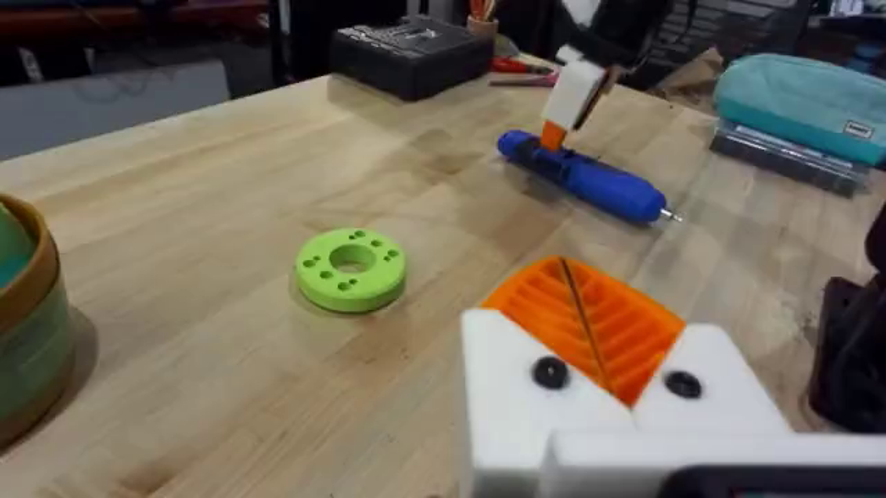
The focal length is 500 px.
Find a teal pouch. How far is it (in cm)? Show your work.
Position in the image: (807, 101)
Endpoints: (795, 141), (818, 62)
Size in pixels = sqrt((818 - 795)**2 + (141 - 62)**2) = 82 px
Real size ~ 11.1 cm
Depth = focal length * real size / size in pixels = 500 * 11.1 / 82 = 67.7 cm
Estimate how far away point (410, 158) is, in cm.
60.2
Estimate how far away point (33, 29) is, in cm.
113.9
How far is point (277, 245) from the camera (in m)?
0.443
